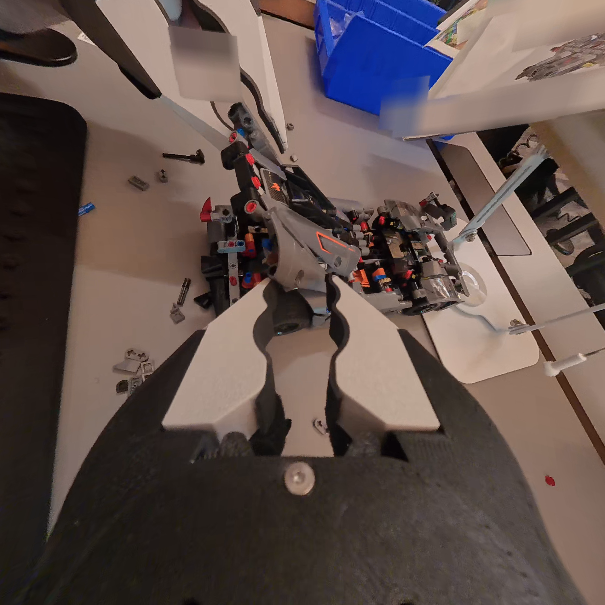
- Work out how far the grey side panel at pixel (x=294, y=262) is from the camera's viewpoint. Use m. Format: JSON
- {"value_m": 0.126}
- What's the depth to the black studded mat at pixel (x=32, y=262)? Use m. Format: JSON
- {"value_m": 0.176}
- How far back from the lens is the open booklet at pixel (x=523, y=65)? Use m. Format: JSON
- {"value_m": 0.191}
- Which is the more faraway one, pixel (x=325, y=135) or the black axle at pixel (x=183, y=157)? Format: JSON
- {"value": "pixel (x=325, y=135)"}
